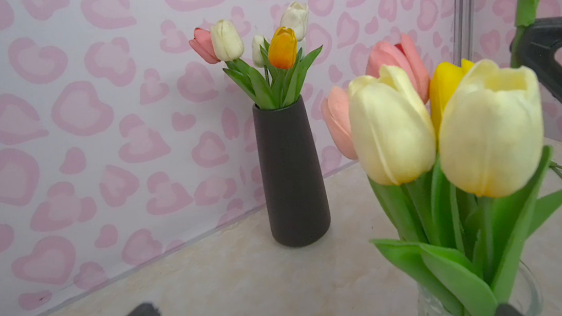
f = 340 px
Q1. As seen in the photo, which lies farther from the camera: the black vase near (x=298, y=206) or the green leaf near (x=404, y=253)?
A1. black vase

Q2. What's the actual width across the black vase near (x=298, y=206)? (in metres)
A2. 0.085

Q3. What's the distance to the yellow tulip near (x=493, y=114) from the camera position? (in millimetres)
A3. 107

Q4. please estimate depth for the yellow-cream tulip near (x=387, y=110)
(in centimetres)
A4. 12.9

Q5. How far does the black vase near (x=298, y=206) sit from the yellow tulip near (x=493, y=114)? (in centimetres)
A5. 42.1

